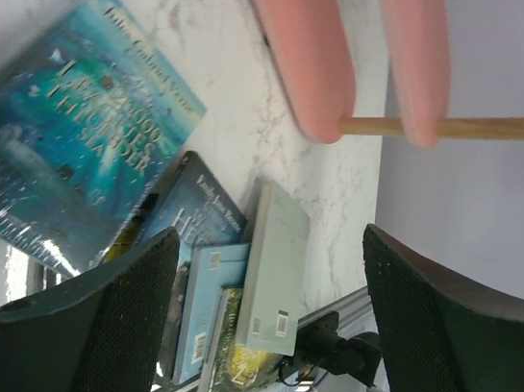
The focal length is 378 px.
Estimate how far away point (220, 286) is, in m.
0.443
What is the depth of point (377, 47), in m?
0.813
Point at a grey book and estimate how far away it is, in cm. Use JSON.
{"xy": [275, 277], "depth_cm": 50.5}
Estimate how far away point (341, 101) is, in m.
0.657
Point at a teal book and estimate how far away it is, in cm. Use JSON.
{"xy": [66, 124], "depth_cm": 30.1}
